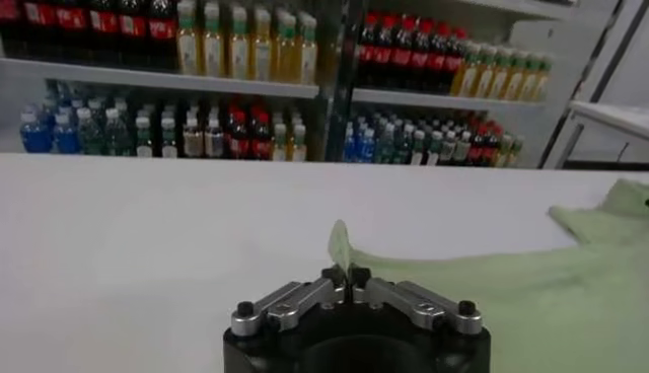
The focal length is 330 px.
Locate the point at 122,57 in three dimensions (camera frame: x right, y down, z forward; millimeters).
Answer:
(-538, -347, 864)

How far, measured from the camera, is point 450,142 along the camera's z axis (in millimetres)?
1243

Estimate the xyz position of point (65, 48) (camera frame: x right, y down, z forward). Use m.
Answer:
(-0.658, -0.355, 0.827)

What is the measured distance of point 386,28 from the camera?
1.036 metres

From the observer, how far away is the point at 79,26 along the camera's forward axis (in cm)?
81.9

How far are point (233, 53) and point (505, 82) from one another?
97.4cm

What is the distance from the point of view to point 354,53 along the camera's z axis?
0.944 metres

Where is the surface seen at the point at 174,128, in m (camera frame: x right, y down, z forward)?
(-0.448, -0.181, 0.974)

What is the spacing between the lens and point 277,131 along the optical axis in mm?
1070

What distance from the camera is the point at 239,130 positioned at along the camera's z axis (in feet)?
3.331

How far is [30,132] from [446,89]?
1.261 m

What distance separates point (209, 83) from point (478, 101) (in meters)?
0.914

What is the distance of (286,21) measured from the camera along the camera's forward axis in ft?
3.053

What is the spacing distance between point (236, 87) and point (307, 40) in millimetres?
250

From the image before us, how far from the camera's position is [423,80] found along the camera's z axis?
1.140 metres

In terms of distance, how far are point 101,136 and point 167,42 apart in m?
0.323

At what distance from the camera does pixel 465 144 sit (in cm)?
126.7

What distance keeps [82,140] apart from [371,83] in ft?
2.876
